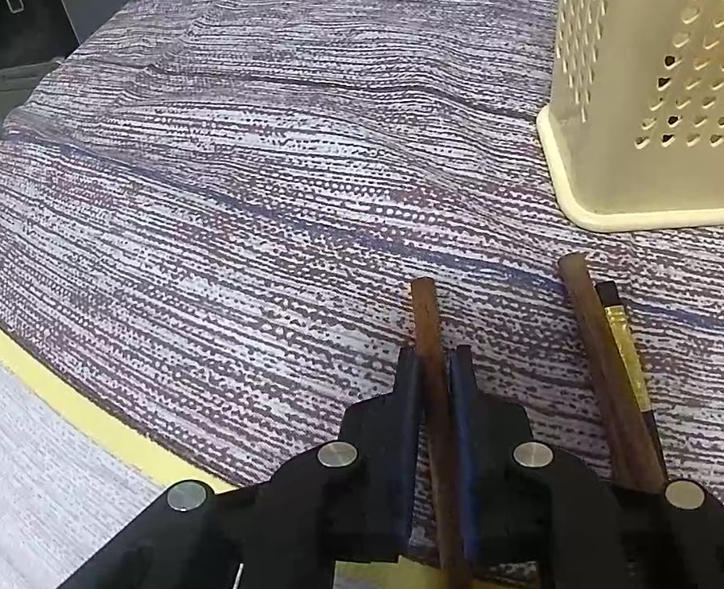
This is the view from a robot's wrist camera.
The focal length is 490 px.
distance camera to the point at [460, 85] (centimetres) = 18.8
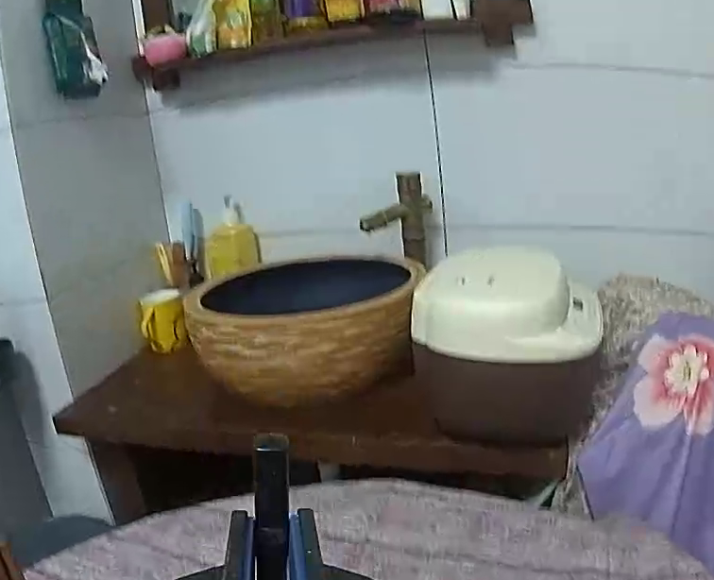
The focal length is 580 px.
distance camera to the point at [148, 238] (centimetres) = 115.9
